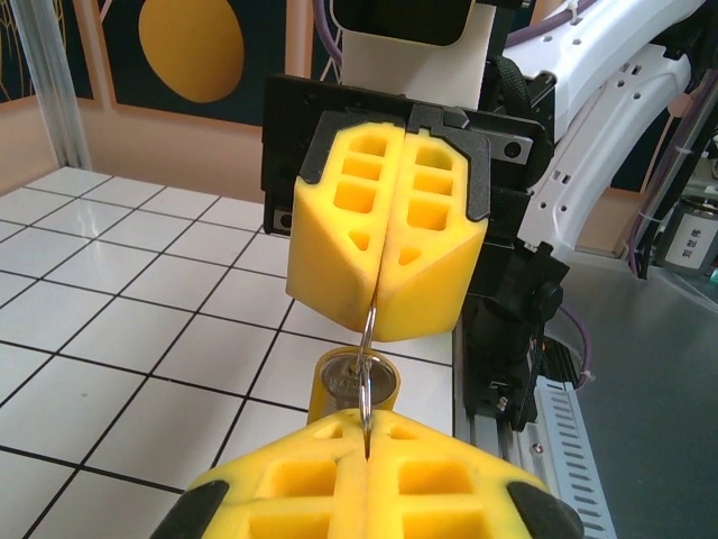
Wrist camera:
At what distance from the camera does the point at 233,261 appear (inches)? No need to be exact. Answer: 24 inches
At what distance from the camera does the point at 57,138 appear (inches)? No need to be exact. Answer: 32 inches
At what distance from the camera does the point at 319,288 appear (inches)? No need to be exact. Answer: 4 inches
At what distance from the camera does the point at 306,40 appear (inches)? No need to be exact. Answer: 27 inches
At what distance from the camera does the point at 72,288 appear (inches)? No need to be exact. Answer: 21 inches
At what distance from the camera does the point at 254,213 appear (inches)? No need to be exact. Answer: 29 inches
